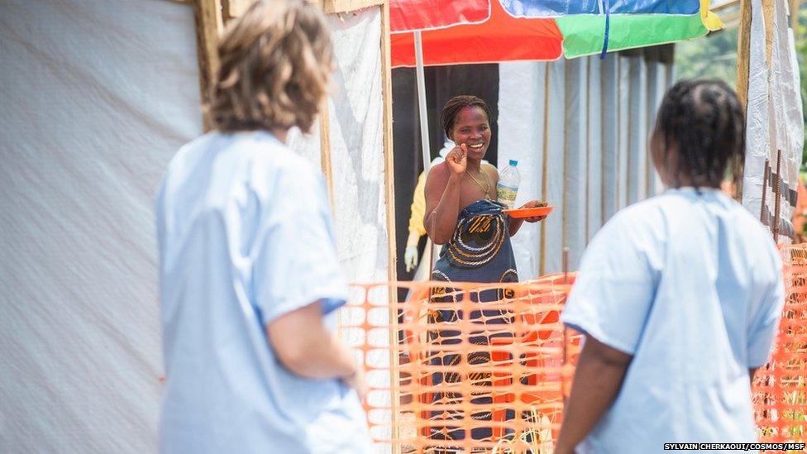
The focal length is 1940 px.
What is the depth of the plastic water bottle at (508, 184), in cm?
1050.0
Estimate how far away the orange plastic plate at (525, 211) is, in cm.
1037.5
